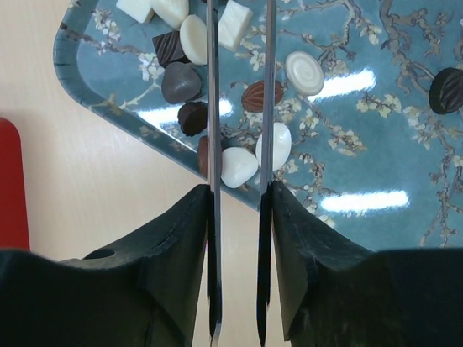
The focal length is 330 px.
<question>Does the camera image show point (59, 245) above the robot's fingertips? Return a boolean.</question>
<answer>False.</answer>
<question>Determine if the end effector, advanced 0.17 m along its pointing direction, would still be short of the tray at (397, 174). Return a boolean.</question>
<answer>False</answer>
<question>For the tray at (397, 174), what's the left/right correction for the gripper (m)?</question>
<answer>Right by 0.127 m.</answer>
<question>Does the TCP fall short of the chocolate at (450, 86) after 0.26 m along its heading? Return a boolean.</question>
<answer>False</answer>
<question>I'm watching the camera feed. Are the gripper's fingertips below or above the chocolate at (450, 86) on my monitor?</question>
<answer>Below.</answer>
